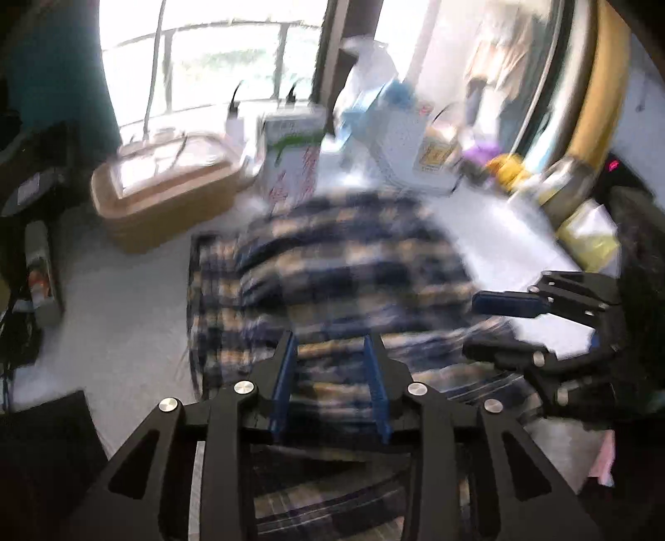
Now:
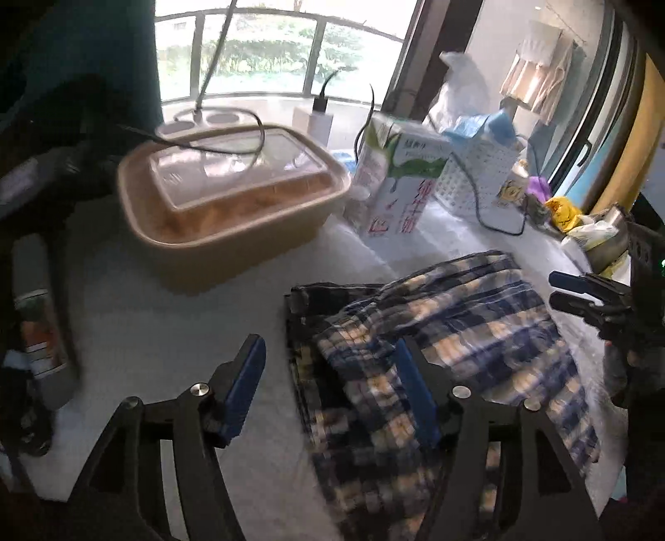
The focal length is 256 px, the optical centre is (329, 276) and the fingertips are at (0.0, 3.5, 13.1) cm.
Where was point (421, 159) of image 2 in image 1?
[294, 136]
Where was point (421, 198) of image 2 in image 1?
[309, 167]
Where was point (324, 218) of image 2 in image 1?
[228, 192]
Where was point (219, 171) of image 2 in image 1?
[152, 171]
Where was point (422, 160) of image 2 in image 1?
[296, 136]
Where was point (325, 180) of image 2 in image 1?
[225, 165]
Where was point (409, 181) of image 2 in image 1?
[291, 154]
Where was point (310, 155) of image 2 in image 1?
[218, 149]
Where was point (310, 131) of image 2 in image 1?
[227, 132]
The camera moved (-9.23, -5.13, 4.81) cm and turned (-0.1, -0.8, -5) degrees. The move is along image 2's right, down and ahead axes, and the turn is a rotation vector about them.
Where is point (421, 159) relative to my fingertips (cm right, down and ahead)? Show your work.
In image 1: (294, 136)
Lens distortion: too large to triangulate
Depth ≈ 18.2 cm
Right of the camera ≈ 7.4 cm
Down from the camera ≈ -9.4 cm
Offset = (right, down, depth) - fingertips = (7.4, -9.4, 18.2) - (0.0, 3.5, 13.1) = (7.4, -12.9, 5.1) cm
Between the fingers? no
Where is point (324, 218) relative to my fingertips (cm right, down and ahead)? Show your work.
In image 1: (228, 192)
Lens distortion: too large to triangulate
Depth ≈ 19.9 cm
Right of the camera = (x - centre x) * depth / focal length = (324 - 329) * 19.9 / 256 = -0.4 cm
Down from the camera = (y - centre y) * depth / focal length = (218 - 276) * 19.9 / 256 = -4.5 cm
Offset = (right, down, depth) - fingertips = (-0.4, -4.5, 19.9) - (0.0, 3.5, 13.1) = (-0.4, -8.0, 6.8) cm
Between the fingers? no
